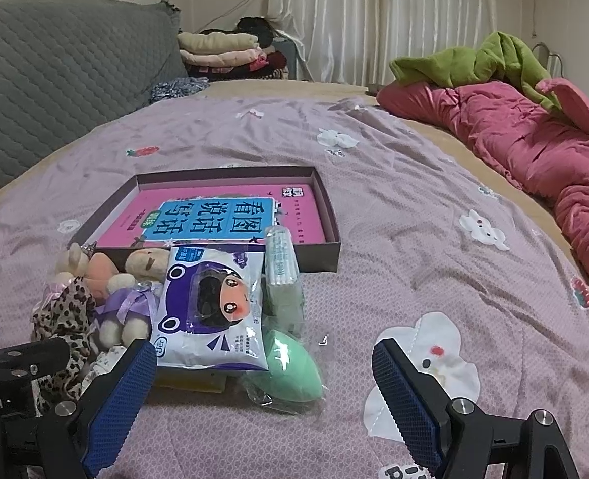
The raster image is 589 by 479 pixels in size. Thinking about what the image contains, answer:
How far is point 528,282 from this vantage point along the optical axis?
0.304m

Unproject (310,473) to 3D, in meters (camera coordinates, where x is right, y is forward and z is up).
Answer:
(0.013, 0.144, -0.136)

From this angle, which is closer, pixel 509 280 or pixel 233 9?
pixel 509 280

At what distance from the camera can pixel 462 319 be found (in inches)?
10.28

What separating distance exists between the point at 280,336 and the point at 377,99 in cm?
114.6

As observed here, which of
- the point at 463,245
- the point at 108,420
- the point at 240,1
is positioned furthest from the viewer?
the point at 240,1

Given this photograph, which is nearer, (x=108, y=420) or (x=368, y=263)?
(x=108, y=420)

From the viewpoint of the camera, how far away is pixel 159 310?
0.195 metres

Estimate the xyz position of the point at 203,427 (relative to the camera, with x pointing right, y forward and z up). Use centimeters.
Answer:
(-5.6, 16.7, -12.0)

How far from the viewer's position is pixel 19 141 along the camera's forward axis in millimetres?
550

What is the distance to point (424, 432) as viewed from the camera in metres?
0.066

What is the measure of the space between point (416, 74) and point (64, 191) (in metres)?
1.093

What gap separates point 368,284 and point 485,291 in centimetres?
14.2

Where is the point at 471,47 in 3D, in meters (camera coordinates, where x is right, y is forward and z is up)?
(1.773, 2.254, 1.891)

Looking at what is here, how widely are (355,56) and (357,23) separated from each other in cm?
32.5

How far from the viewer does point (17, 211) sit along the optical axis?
38.9cm

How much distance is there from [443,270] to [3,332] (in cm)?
47.4

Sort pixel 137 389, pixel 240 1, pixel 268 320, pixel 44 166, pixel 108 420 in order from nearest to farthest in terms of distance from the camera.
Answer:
1. pixel 108 420
2. pixel 137 389
3. pixel 268 320
4. pixel 44 166
5. pixel 240 1

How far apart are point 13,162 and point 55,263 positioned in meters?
0.534

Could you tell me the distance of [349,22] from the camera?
7.384 ft

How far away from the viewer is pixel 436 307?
0.273 meters

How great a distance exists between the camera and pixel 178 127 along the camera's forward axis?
73.4 cm

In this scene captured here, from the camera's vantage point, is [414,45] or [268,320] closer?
[268,320]
